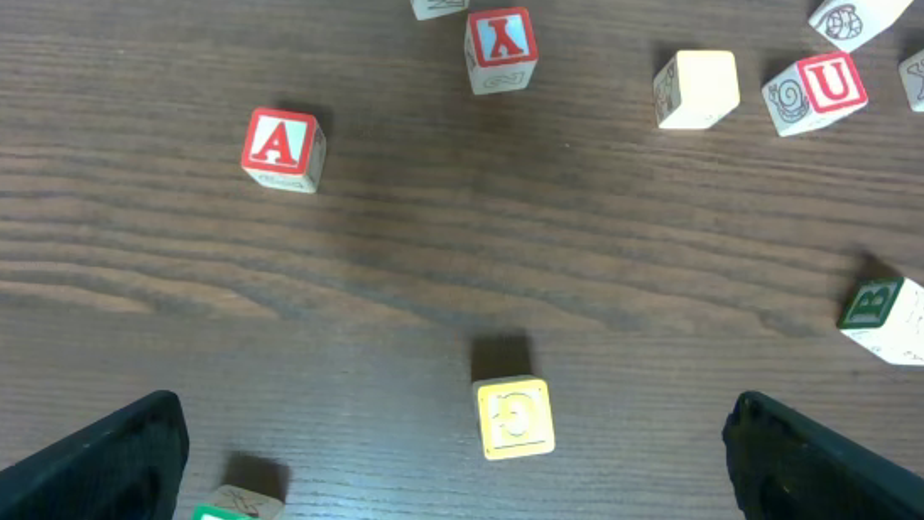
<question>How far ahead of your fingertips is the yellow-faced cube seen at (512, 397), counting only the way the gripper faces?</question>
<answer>About 108 mm along the axis.</answer>
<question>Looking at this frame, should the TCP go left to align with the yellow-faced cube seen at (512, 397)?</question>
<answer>nope</answer>
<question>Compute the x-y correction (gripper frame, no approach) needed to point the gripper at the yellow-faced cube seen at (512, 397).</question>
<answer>The gripper should go 26 mm to the right and 95 mm down.</answer>
